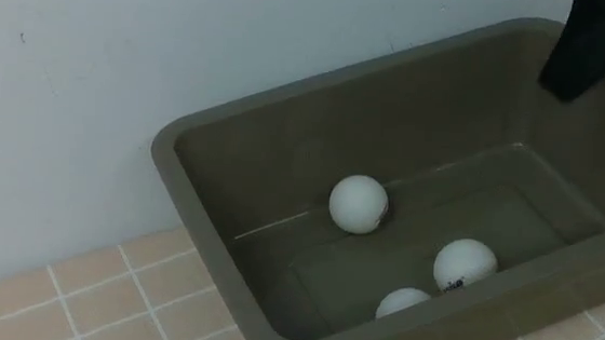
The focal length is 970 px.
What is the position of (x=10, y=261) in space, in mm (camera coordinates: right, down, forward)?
(-196, 62, 665)

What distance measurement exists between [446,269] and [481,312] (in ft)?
0.215

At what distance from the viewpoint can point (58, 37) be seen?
582mm

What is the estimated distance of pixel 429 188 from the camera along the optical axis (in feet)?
2.298

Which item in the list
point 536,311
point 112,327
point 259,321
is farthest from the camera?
point 112,327

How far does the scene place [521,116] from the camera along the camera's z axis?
2.350 ft

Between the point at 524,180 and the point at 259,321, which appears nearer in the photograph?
the point at 259,321

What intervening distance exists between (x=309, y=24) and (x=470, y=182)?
6.59 inches

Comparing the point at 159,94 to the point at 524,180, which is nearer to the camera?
the point at 159,94

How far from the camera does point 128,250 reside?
2.214 ft

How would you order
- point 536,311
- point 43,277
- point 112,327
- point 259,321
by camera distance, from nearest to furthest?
point 259,321 < point 536,311 < point 112,327 < point 43,277

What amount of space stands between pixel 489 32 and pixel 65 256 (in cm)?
33.0

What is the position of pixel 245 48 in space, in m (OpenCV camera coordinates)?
(-0.036, -0.077, 0.633)

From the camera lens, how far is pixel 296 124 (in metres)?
0.646

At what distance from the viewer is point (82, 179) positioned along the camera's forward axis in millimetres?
646

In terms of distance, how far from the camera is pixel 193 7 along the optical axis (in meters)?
0.603

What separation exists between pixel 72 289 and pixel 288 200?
156 mm

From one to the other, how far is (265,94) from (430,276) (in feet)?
0.527

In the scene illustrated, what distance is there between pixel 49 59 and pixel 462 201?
293mm

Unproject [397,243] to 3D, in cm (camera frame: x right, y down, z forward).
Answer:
(6.4, 5.0, 65.6)

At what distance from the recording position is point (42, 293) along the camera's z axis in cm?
64.8

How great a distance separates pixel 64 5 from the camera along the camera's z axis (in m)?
0.572

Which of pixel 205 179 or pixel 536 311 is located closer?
pixel 536 311
